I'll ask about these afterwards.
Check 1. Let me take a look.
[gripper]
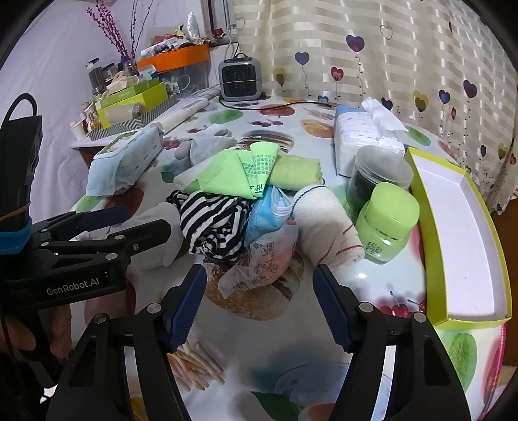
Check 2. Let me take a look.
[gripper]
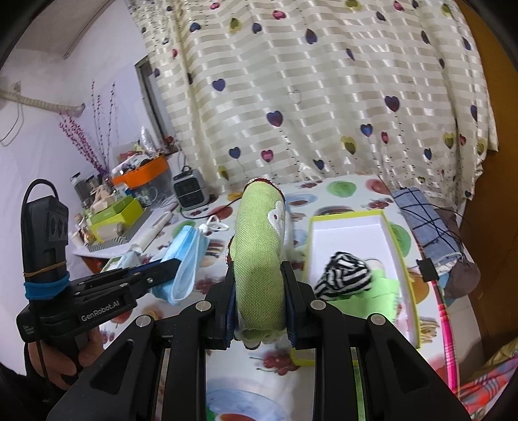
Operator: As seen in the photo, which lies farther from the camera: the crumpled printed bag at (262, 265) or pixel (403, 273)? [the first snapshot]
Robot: Farther: pixel (403, 273)
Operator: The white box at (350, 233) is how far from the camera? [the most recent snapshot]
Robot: Estimated at 36.2 cm.
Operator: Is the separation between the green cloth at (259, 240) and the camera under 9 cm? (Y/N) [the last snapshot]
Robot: N
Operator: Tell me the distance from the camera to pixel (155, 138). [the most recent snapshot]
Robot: That's 84.6 cm.
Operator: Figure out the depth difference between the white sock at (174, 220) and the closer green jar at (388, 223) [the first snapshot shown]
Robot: My estimate is 4.5 cm.
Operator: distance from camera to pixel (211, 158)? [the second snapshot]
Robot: It's about 77.2 cm away.
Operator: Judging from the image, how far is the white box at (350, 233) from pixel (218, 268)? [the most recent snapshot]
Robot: Around 27.2 cm, point to point.
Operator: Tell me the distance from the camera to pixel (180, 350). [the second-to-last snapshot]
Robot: Roughly 12.7 cm from the viewpoint.
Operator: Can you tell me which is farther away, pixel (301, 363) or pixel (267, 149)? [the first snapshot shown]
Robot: pixel (267, 149)
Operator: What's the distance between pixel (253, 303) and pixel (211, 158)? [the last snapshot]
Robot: 76.3 cm
